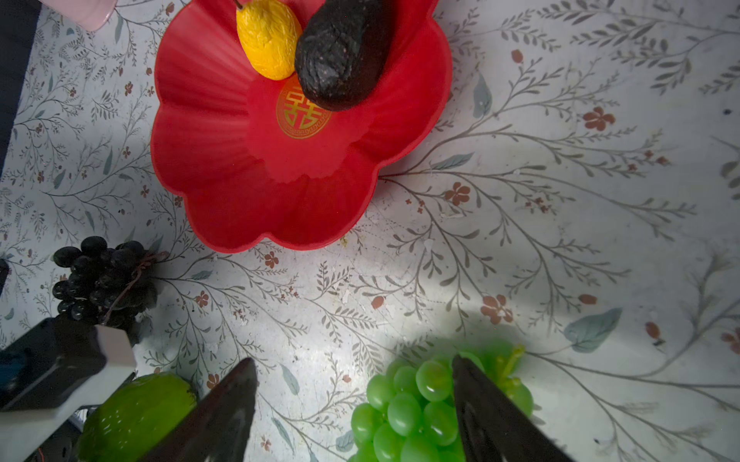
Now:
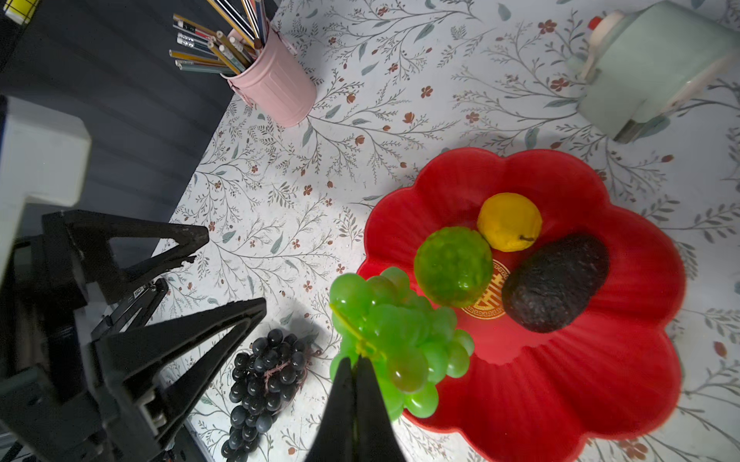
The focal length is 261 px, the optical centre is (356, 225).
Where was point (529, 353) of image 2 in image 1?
[354, 148]
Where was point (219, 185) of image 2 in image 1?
[41, 128]
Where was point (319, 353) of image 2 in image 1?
[166, 256]
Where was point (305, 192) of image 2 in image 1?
[127, 91]
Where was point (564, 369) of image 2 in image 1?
[380, 140]
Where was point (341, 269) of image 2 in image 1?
hidden
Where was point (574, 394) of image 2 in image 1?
[382, 152]
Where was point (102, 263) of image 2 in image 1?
out of view
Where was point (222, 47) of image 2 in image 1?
out of view
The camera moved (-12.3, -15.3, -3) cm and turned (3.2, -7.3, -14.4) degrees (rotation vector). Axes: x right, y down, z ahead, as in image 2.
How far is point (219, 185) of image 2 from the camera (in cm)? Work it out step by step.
In image 1: (41, 128)
Lens distortion: small
Without the rotation = (41, 128) rotated by (-3.2, 7.3, 14.4) degrees = (144, 94)
Shift in y = 94 - 185 = -91 px
Pixels from centre = 94 - 225 = -131 px
Depth = (focal length * move down - pixels from centre * move ahead) / shift = (261 * (-15.3) - (-131) * (-3)) / (-91) = (-3993.3 - 393) / (-91) = -4386.3 / (-91) = 48.2 cm
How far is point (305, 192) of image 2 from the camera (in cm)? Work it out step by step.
In image 1: (127, 91)
Lens distortion: small, but non-square pixels can throw off triangulation
Depth ~ 40.0 cm
